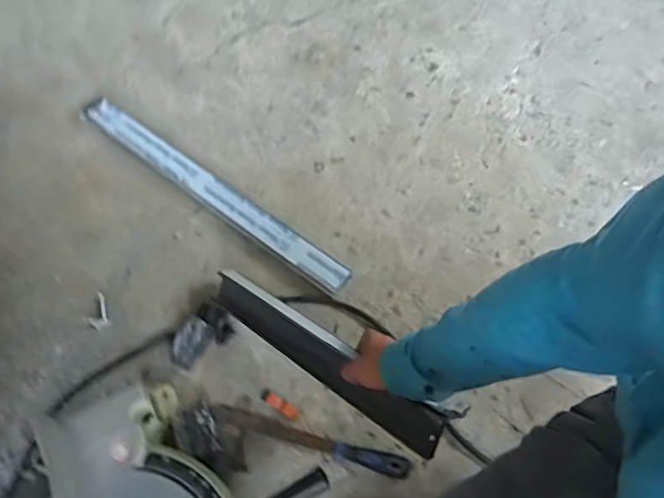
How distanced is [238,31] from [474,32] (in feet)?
1.70

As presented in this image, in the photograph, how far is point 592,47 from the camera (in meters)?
1.13

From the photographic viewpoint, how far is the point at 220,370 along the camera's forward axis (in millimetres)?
854

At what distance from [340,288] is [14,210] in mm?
625

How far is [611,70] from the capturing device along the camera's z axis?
3.594 ft

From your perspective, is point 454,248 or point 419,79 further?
point 419,79

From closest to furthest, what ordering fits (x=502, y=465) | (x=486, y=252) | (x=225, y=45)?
(x=502, y=465)
(x=486, y=252)
(x=225, y=45)

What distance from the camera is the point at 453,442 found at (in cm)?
77.5

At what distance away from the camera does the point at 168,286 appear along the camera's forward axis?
92.0 centimetres

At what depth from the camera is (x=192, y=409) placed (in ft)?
2.62

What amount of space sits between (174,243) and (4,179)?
392 millimetres

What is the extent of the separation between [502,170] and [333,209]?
1.035ft

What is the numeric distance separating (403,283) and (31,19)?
1.09 m

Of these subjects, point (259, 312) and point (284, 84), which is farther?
point (284, 84)

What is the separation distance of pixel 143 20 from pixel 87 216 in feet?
1.61

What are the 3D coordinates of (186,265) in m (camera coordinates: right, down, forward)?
(-0.245, 0.028, 0.934)

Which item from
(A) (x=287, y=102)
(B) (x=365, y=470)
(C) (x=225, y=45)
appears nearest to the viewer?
(B) (x=365, y=470)

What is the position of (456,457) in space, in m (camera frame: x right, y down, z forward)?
(0.172, 0.289, 0.767)

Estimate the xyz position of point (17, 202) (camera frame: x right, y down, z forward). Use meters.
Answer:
(-0.585, -0.086, 1.035)

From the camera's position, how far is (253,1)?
1.29 metres

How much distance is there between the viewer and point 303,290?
918mm

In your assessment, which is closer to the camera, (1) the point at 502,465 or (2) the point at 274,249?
(1) the point at 502,465

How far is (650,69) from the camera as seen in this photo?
109.5 centimetres
